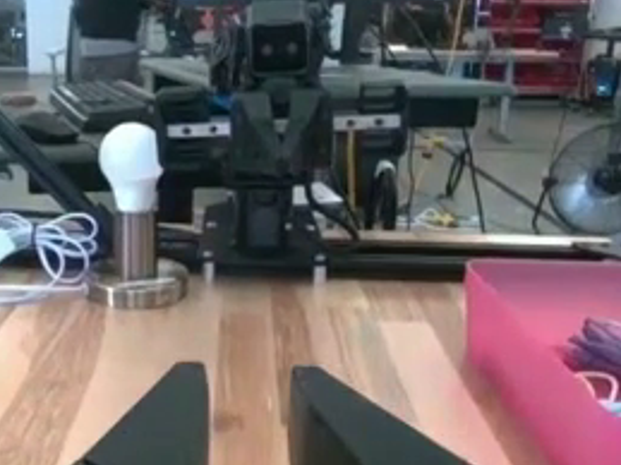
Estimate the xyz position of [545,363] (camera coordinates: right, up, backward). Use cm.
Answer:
(13.3, -7.7, -48.1)

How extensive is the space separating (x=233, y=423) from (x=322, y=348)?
0.14 meters

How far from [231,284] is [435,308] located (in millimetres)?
186

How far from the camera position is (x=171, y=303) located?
2.236ft

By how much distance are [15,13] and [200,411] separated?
4.92 metres

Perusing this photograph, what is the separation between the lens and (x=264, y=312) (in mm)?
673

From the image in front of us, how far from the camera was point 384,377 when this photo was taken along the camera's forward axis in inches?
22.52

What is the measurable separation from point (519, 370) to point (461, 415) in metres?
0.05

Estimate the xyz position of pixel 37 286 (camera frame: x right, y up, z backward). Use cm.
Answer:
(-24.2, -4.8, -66.3)

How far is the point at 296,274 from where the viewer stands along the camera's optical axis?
76.7 centimetres

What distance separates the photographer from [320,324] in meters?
0.66

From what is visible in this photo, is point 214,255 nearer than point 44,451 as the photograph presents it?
No

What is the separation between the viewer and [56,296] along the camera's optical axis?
0.67m

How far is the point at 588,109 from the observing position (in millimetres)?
5330

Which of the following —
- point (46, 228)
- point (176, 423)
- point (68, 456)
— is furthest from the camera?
point (46, 228)

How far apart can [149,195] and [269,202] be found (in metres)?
0.13

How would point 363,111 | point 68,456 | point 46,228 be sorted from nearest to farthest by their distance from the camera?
1. point 68,456
2. point 363,111
3. point 46,228

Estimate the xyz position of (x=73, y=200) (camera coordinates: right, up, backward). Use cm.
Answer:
(-23.2, 3.2, -73.9)

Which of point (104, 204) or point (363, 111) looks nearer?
point (363, 111)

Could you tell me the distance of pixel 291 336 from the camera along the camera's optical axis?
2.071ft

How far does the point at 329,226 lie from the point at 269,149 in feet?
1.04

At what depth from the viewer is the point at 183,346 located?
594mm

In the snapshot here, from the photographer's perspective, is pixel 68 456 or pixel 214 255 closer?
pixel 68 456
